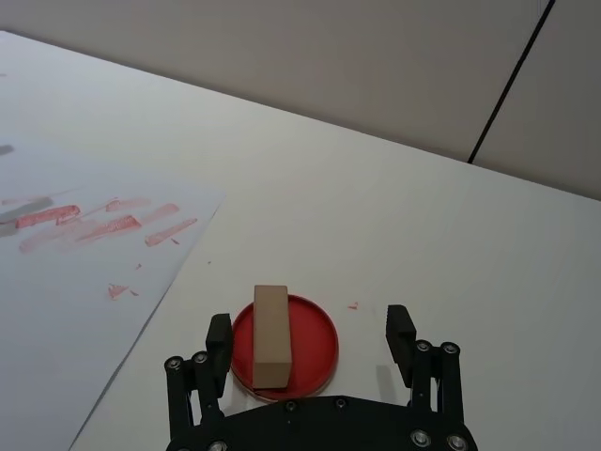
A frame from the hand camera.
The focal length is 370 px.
the spot at [522, 267] vs the stamp at pixel [269, 333] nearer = the stamp at pixel [269, 333]
lens-to-spot at [25, 350] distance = 210 millimeters
estimated depth of the spot at [271, 265] = 277 millimeters
depth excess of the spot at [116, 37] over the spot at [177, 365] = 312 millimeters
the spot at [401, 275] or the spot at [406, 75] nearer camera = the spot at [401, 275]
